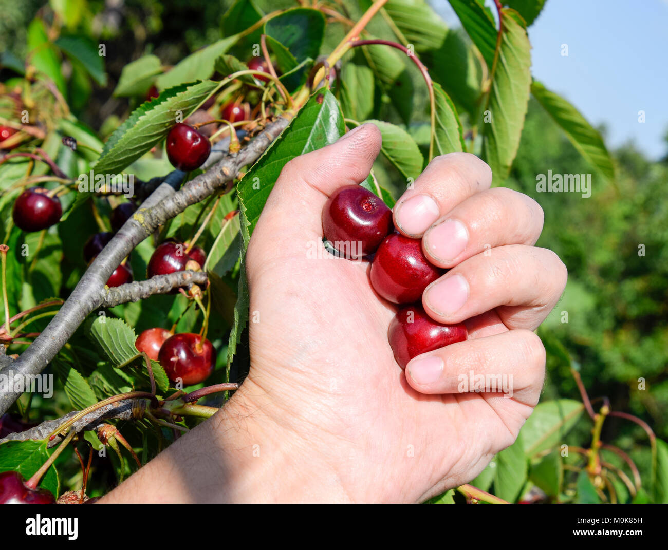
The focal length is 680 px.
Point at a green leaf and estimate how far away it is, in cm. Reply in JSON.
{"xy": [266, 174], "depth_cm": 20.3}
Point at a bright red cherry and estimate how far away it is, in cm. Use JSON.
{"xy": [420, 334], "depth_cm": 18.4}
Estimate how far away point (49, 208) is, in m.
0.24
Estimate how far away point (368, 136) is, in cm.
19.1
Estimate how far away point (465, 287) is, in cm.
17.9
